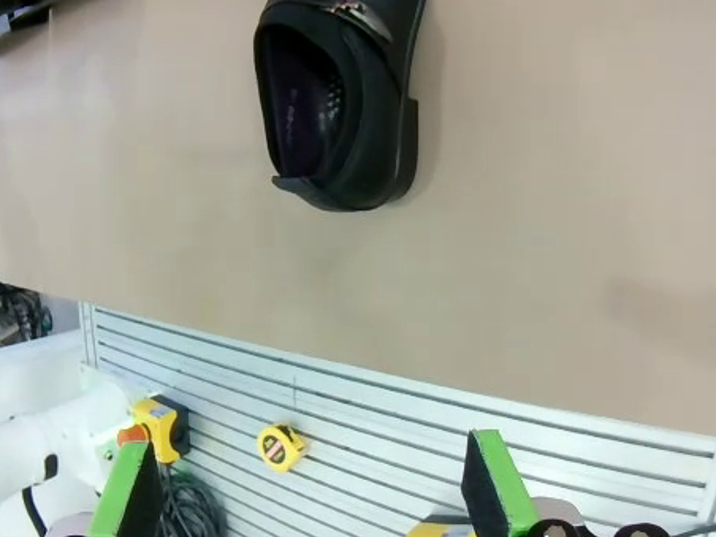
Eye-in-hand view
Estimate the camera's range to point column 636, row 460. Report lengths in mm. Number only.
462
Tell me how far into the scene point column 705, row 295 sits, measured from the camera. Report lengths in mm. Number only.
301
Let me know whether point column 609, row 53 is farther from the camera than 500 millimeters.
no
